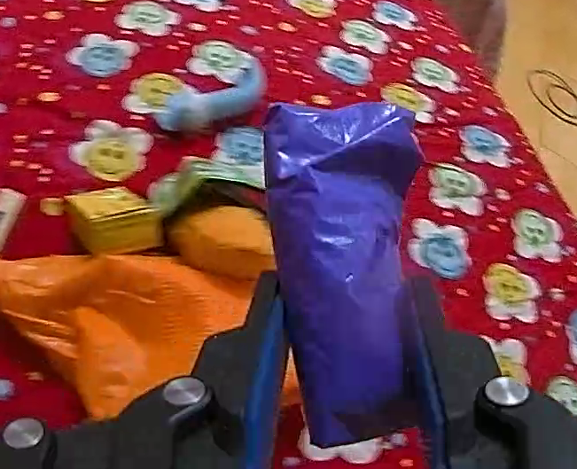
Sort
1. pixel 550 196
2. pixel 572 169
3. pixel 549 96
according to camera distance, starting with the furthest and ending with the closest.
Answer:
pixel 549 96, pixel 572 169, pixel 550 196

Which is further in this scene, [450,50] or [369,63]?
[450,50]

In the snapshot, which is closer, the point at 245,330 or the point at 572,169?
the point at 245,330

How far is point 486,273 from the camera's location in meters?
0.286

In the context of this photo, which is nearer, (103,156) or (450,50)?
(103,156)

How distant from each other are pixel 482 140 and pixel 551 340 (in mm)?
146

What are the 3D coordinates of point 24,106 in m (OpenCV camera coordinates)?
(-0.142, -0.062, 0.260)

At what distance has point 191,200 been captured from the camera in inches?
8.65

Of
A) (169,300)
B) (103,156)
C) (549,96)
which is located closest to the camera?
(169,300)

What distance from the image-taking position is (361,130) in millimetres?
118

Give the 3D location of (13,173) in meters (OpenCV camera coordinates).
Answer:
(-0.132, -0.024, 0.235)

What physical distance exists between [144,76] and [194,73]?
0.100ft

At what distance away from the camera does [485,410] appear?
7.7 centimetres

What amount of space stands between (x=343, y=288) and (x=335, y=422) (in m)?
0.028

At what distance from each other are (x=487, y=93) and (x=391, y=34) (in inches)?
3.48

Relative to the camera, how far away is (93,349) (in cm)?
18.4

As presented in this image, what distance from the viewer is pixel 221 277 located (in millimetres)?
207

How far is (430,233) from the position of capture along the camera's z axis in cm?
29.1

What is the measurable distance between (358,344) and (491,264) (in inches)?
8.19

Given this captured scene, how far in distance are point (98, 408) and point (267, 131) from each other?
0.117 meters

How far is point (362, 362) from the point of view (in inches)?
4.23

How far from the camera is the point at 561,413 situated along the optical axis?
0.073 m

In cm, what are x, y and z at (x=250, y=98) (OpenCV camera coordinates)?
(-2.2, -7.4, 29.3)
